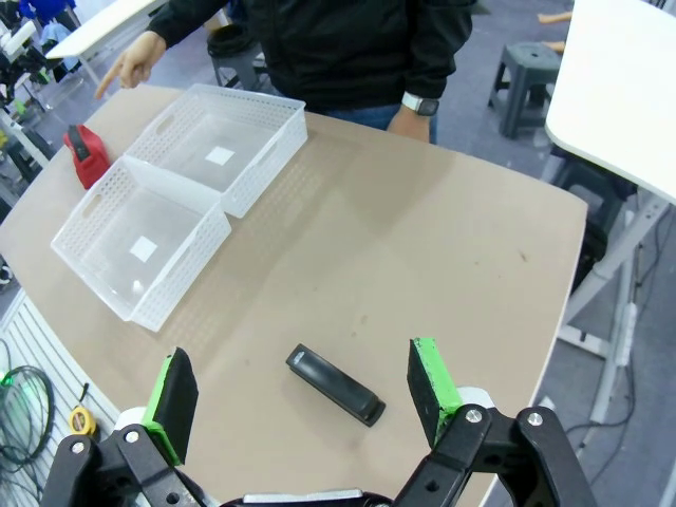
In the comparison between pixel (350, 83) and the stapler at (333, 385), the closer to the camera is the stapler at (333, 385).
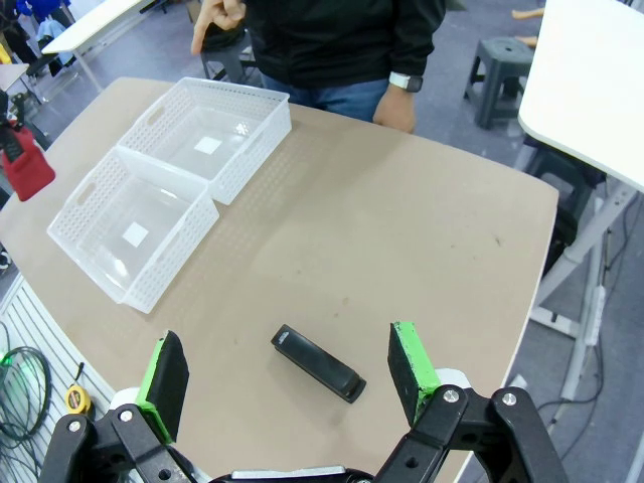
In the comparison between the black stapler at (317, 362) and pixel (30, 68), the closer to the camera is the black stapler at (317, 362).
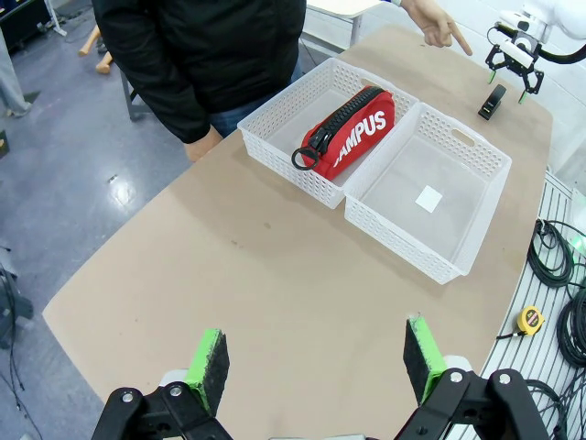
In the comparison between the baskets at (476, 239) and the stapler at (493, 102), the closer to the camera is the baskets.
